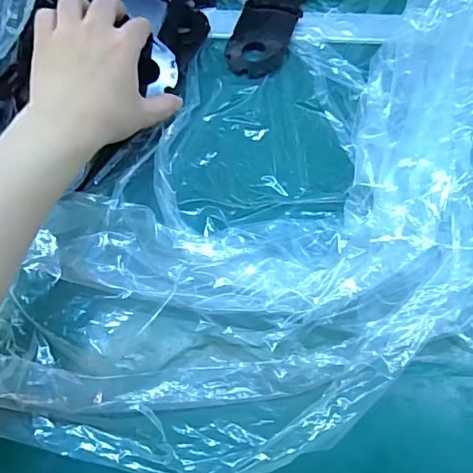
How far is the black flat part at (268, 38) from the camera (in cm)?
48.3
